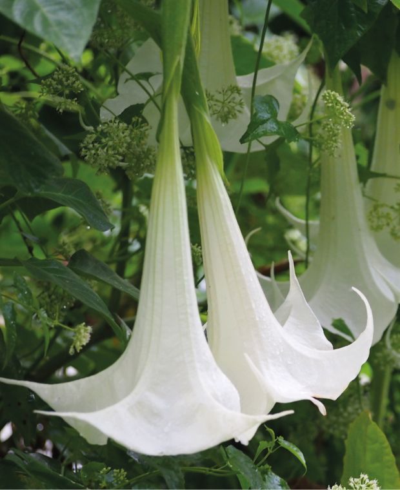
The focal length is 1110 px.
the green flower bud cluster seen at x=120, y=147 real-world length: 6.1 cm
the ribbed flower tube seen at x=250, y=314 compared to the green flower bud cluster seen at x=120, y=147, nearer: the ribbed flower tube
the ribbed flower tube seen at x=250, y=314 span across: 10.4 cm
